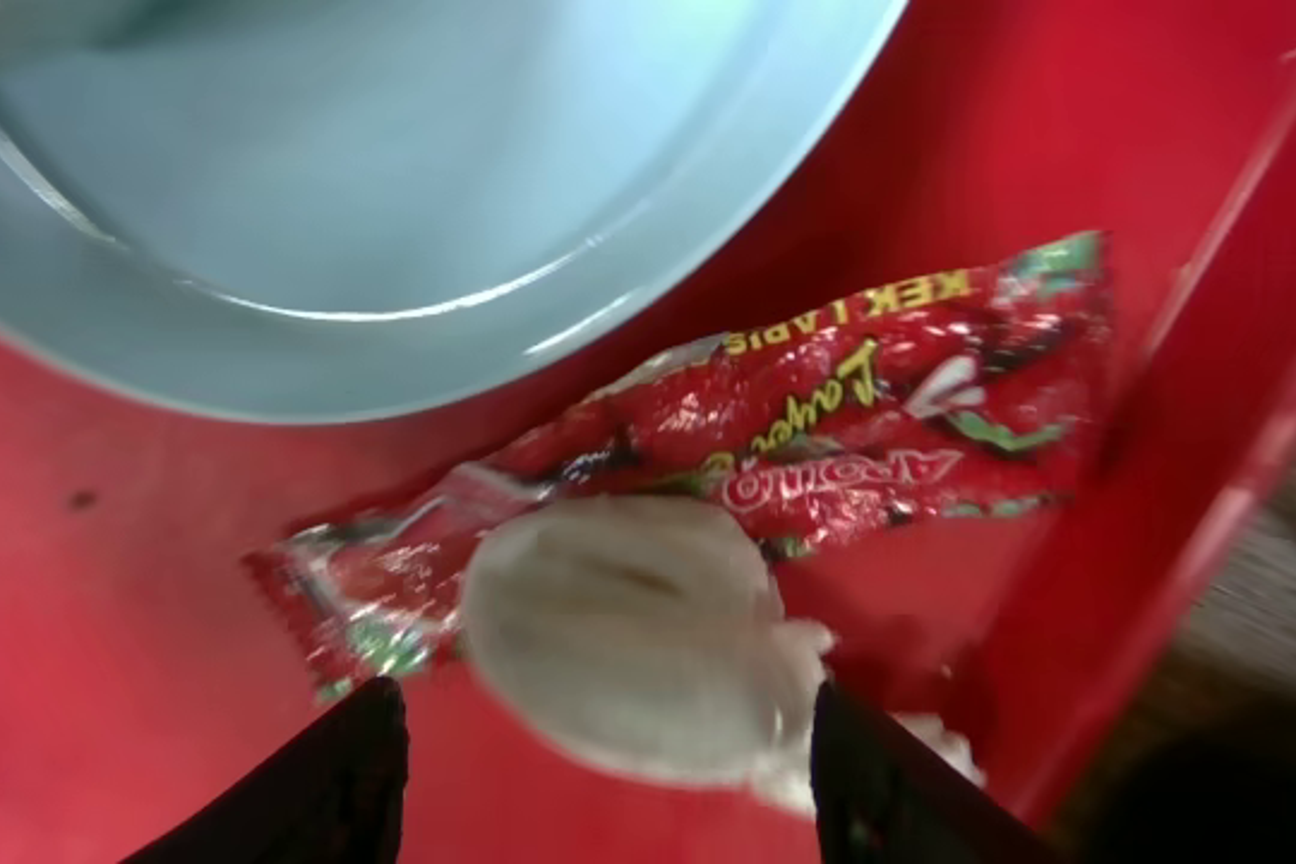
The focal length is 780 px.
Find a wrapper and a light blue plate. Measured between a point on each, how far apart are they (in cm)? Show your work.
Wrapper: at (862, 418), depth: about 11.8 cm
Light blue plate: at (303, 214), depth: about 12.9 cm
Gap across the image: about 9.6 cm
Depth gap = 12.9 - 11.8 = 1.1 cm
Straight-line distance = sqrt(gap across the image^2 + depth gap^2) = sqrt(9.6^2 + 1.1^2) = 9.7 cm
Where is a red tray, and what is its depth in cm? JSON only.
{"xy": [78, 685], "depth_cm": 16.3}
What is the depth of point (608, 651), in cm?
11.3
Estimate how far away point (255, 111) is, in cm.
12.7
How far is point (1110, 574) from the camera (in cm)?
11.5
